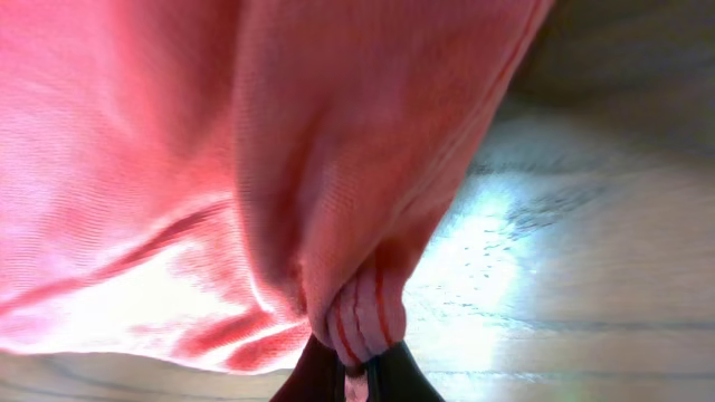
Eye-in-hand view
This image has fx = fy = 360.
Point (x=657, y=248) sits 7.9 cm from the camera.
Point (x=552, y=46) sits 6.2 cm from the camera.
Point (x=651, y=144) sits 6.7 cm from the camera.
